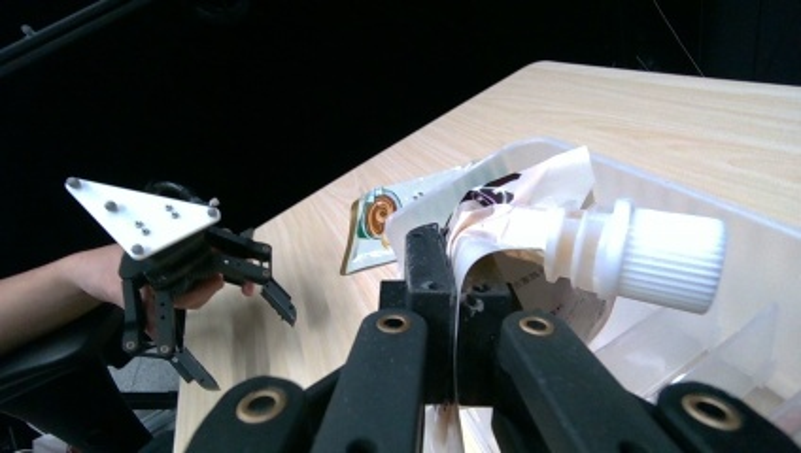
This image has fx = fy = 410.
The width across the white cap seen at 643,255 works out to 0.018 m.
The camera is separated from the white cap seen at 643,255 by 0.081 m.
